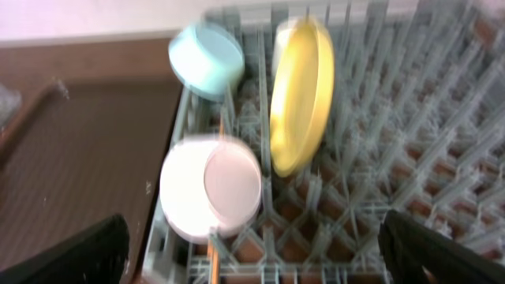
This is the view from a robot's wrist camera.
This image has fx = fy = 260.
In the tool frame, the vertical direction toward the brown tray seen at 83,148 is down.
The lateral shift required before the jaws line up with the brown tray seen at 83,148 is 288 mm left.
